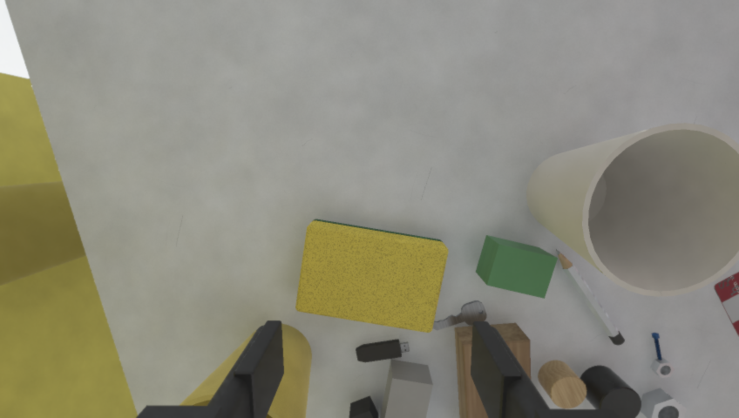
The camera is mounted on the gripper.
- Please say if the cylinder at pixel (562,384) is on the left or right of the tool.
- Right
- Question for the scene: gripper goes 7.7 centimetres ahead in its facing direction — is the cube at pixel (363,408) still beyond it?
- Yes
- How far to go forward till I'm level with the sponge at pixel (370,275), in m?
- 0.128 metres
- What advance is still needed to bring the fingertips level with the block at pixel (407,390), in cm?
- 12.6 centimetres
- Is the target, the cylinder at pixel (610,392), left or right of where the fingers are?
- Right
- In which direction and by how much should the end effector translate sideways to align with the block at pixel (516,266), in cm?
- Right 10.0 centimetres
